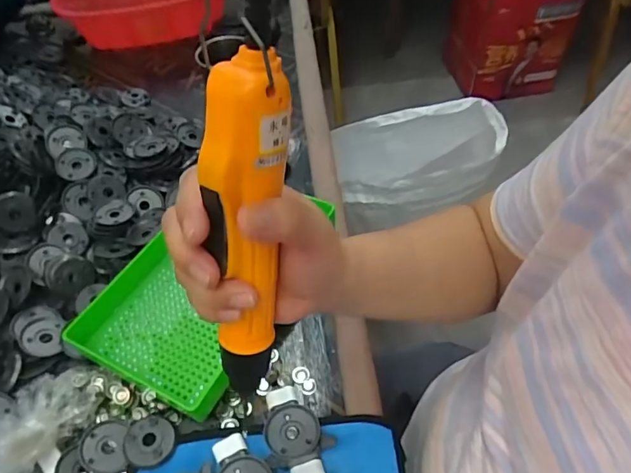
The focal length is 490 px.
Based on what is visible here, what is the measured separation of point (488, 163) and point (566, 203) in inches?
19.96

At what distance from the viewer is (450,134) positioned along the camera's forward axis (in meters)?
0.87

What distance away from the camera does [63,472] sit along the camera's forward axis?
361 millimetres

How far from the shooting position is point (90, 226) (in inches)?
20.34

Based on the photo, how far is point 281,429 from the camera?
0.37m

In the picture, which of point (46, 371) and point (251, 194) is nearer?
point (251, 194)

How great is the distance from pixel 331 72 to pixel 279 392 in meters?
2.10

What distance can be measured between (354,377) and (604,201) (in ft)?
0.79

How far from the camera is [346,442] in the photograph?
1.240 feet

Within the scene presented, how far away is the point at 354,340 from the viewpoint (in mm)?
424

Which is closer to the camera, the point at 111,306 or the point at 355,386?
the point at 355,386

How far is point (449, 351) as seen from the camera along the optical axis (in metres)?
0.54

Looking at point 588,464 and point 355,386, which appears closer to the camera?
point 588,464

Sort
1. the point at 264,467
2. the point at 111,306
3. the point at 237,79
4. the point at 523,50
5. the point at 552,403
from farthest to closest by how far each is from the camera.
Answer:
1. the point at 523,50
2. the point at 111,306
3. the point at 264,467
4. the point at 552,403
5. the point at 237,79

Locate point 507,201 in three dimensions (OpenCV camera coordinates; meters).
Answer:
(0.145, -0.026, 0.372)

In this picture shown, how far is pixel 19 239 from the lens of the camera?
49.3cm

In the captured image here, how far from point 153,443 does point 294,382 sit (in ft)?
0.41

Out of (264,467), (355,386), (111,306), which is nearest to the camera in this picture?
(264,467)

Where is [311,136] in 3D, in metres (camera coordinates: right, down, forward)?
(-0.006, -0.131, 0.655)

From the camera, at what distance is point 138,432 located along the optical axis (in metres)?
0.39

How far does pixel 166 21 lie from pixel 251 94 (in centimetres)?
71.1

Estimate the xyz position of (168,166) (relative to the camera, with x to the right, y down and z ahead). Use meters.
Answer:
(-0.174, -0.082, 0.585)

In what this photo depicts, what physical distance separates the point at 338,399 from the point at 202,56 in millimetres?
472
